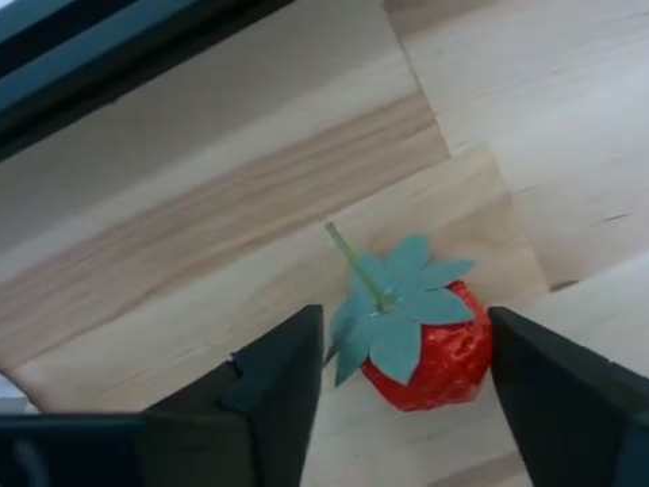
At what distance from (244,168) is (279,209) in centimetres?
1.4

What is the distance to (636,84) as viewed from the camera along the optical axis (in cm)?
10.2

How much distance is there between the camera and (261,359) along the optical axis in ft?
0.249

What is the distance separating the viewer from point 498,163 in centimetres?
10.9

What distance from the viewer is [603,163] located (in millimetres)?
105

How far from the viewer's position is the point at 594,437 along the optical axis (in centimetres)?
6.0

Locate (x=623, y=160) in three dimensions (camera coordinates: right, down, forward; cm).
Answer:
(7.6, -2.1, 10.4)

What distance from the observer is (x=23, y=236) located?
0.430 feet

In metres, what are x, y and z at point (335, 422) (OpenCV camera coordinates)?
(0.003, 0.050, 0.122)

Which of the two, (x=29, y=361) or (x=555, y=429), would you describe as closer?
(x=555, y=429)

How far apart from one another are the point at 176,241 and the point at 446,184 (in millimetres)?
75

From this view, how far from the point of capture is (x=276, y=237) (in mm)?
120

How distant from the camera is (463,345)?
0.288 ft

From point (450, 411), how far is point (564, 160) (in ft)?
0.241

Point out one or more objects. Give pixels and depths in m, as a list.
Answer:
- lone red strawberry (429, 351): 0.088 m

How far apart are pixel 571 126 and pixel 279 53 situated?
7.7cm

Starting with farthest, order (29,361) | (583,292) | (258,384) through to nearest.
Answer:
(29,361)
(583,292)
(258,384)

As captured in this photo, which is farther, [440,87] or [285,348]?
[440,87]
